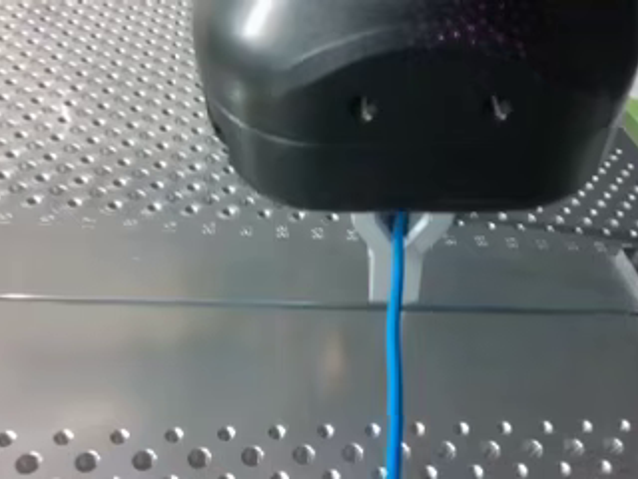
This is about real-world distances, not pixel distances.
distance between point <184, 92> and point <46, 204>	149 mm
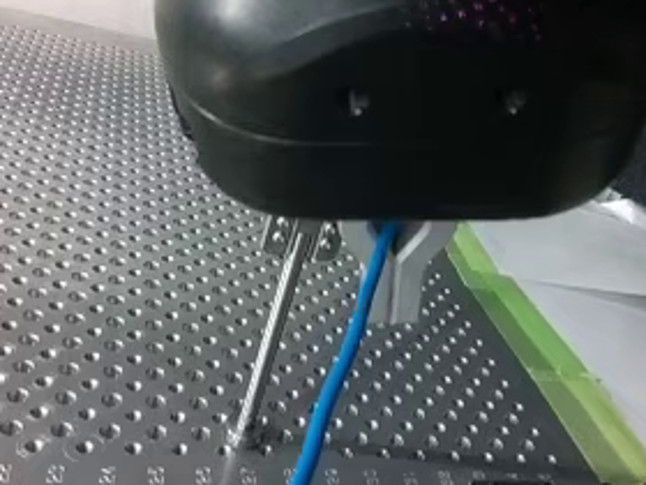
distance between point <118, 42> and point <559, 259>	532 mm
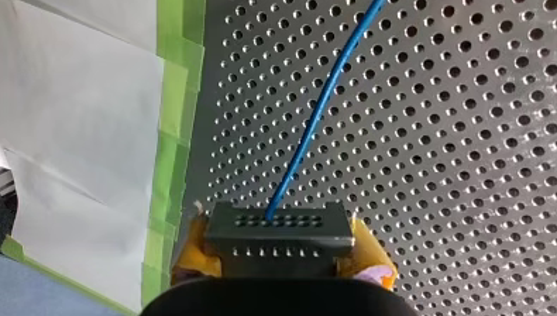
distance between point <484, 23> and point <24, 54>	476 mm
